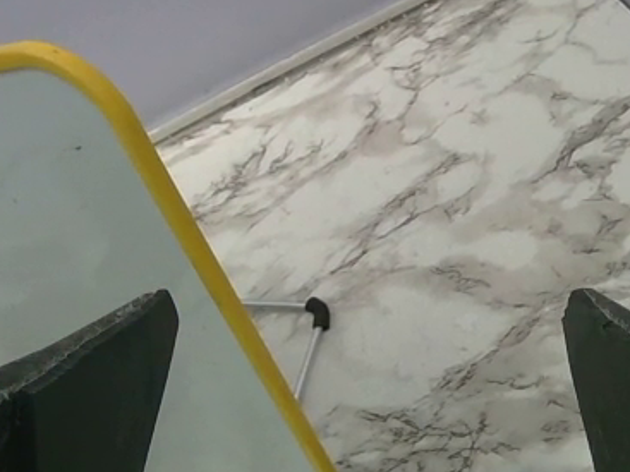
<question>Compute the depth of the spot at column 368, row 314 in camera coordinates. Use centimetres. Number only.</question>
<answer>44.0</answer>
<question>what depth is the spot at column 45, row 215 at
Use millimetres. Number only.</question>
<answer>232</answer>
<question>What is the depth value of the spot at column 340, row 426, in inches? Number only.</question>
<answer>15.9</answer>
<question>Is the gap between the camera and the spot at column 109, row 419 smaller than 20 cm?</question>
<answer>Yes</answer>
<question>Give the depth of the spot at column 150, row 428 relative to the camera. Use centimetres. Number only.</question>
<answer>14.0</answer>
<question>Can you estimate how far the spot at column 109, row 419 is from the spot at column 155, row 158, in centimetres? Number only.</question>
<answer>9.2</answer>
